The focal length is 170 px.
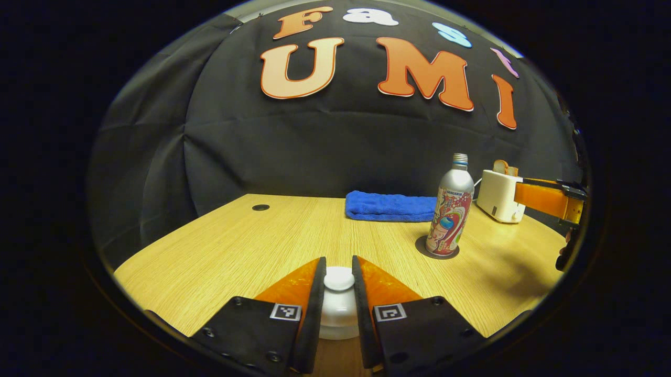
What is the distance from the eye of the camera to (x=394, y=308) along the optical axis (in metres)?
0.06

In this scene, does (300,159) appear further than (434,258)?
Yes

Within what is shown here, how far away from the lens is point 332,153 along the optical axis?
1.698 ft

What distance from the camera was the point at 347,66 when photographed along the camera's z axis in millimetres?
381

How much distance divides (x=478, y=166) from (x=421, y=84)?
379 mm

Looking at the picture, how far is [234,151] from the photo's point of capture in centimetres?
48.1

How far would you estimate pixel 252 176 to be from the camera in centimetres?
53.0

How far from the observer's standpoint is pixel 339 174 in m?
0.55

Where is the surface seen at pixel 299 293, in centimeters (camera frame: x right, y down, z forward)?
(-2.3, 7.1, 8.4)

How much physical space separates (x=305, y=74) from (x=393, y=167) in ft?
1.47

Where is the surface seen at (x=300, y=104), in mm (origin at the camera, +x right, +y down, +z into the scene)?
(-109, -300, 440)

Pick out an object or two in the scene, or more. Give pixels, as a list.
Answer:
- water bottle [449,212]
- teacup lid [338,278]

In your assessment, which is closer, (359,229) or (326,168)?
(359,229)

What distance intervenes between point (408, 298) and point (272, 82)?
23.99 inches

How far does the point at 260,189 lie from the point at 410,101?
61.1 centimetres

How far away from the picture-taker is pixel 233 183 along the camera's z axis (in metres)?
0.53

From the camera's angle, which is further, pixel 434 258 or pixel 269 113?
pixel 269 113

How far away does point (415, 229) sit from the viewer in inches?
14.71
